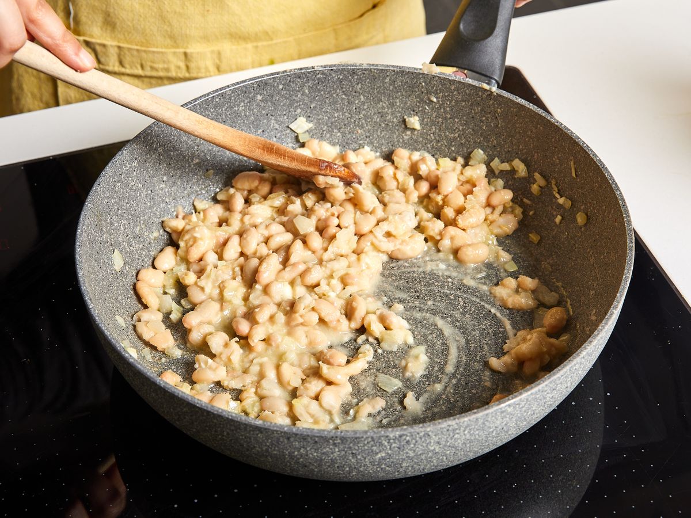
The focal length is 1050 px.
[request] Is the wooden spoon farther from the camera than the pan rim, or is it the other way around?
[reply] The wooden spoon
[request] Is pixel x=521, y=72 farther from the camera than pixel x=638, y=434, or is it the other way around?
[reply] Pixel x=521, y=72
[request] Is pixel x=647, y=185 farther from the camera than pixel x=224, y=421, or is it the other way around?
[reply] Pixel x=647, y=185
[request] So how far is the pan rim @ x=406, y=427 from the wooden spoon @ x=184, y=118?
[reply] ~23.6 centimeters
